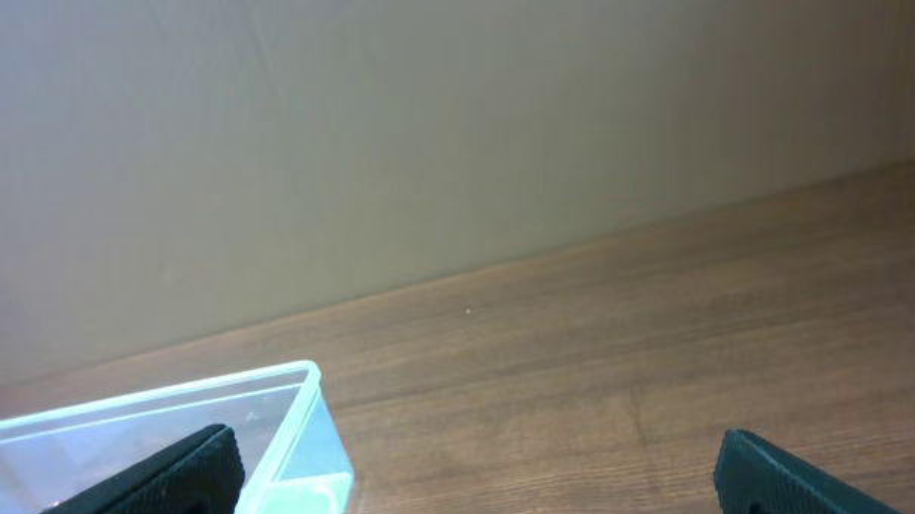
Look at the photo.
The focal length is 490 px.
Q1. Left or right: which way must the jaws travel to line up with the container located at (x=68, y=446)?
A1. left

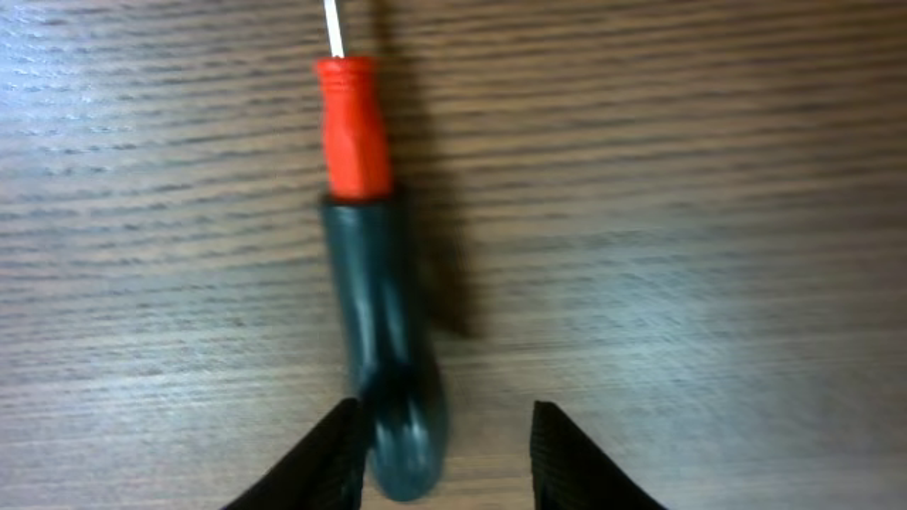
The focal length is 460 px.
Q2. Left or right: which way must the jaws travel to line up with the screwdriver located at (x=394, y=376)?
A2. left

